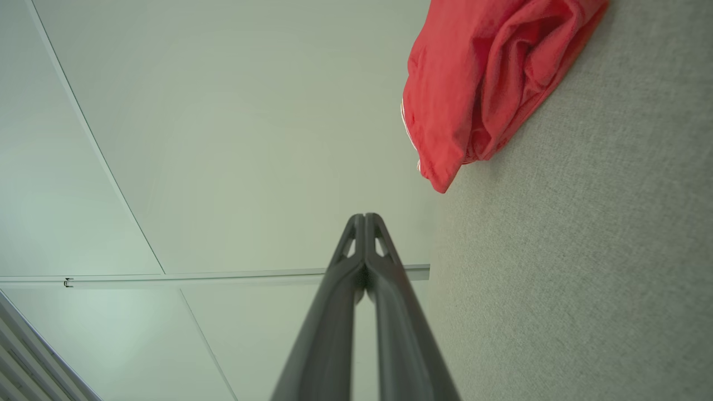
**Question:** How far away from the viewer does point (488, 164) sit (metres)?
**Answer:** Roughly 0.227m from the viewpoint.

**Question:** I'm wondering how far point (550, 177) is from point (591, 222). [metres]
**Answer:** Roughly 0.034m in a straight line.

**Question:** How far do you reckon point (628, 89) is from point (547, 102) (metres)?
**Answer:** Estimated: 0.045m.

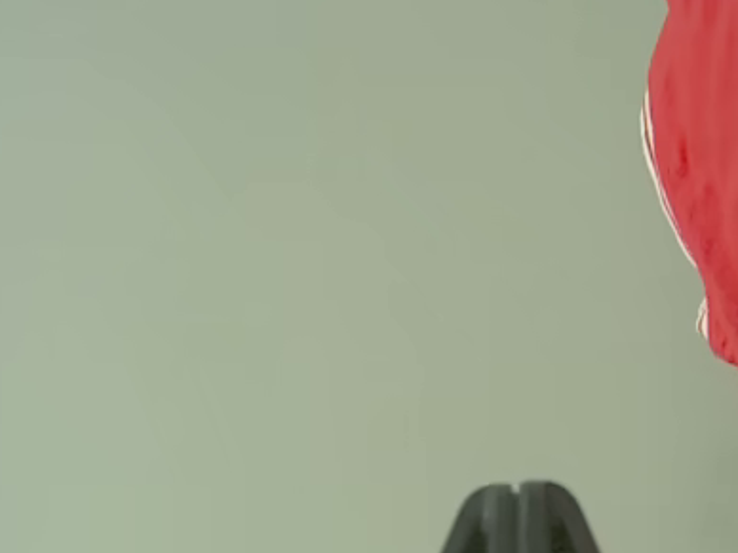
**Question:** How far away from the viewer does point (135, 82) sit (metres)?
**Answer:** Roughly 0.490m from the viewpoint.

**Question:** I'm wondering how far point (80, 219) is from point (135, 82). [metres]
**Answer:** Roughly 0.072m in a straight line.

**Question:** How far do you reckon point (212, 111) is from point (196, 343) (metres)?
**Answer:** Estimated: 0.116m.

